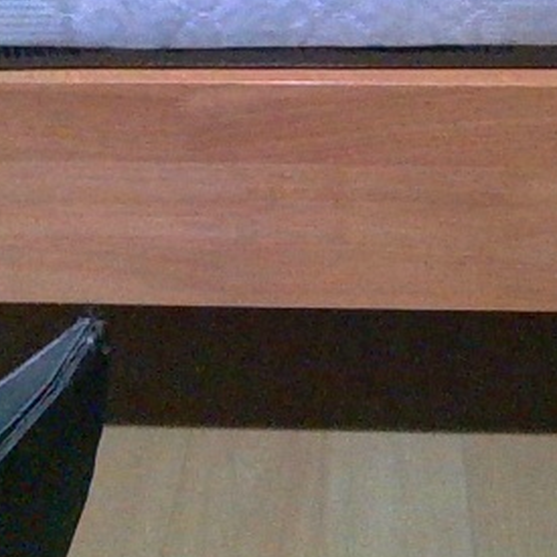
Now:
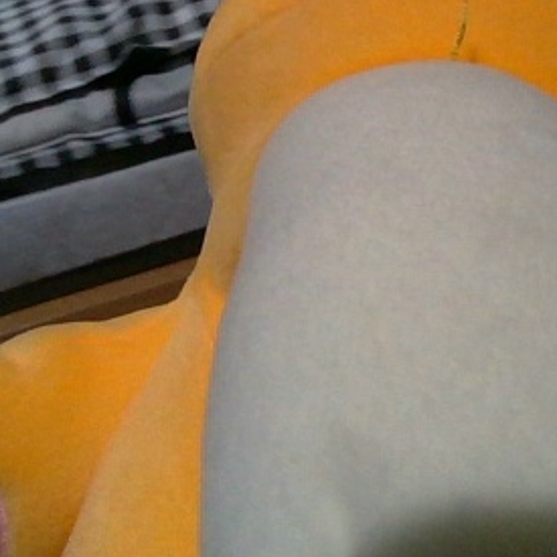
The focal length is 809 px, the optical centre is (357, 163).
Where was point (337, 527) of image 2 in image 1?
out of view
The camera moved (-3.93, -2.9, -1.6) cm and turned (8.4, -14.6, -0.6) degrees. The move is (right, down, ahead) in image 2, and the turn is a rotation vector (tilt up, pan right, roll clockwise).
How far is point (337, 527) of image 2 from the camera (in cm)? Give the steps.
Same point in image 1: out of view, so can't triangulate
Depth ≈ 8.8 cm
